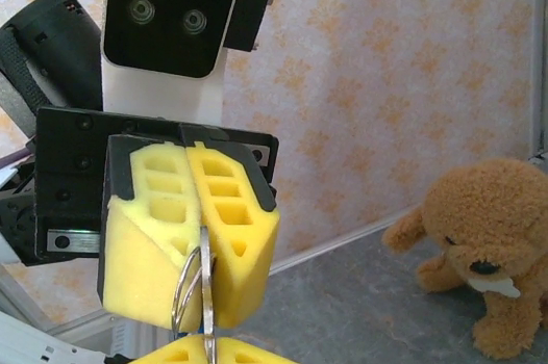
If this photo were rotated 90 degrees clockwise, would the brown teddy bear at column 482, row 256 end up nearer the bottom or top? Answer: bottom
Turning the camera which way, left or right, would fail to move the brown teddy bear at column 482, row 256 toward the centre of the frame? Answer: left
